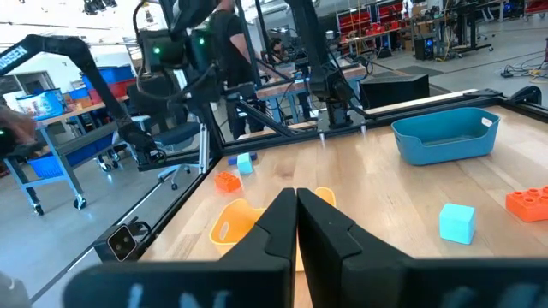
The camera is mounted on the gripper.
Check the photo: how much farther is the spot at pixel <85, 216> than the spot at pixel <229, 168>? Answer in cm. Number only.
201.3
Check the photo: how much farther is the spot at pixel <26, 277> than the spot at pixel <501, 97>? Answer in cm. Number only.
133.4
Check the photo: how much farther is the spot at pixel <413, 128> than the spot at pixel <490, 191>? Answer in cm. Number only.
16.4
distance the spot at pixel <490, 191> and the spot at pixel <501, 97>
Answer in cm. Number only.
38.5
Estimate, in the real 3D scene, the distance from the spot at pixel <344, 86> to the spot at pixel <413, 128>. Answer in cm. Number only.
21.8
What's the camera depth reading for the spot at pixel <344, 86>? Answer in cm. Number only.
69.0
